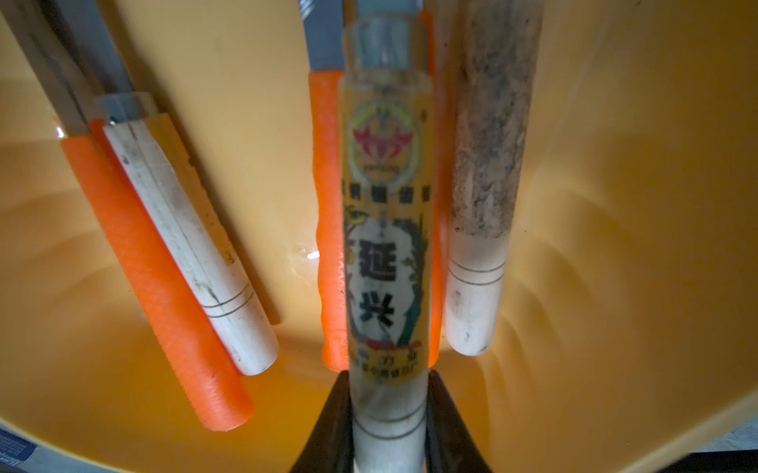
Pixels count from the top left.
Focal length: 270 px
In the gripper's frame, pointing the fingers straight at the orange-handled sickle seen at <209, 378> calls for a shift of 0.09 metres to the left and 0.03 metres down.
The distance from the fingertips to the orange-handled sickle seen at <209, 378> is 0.10 metres.
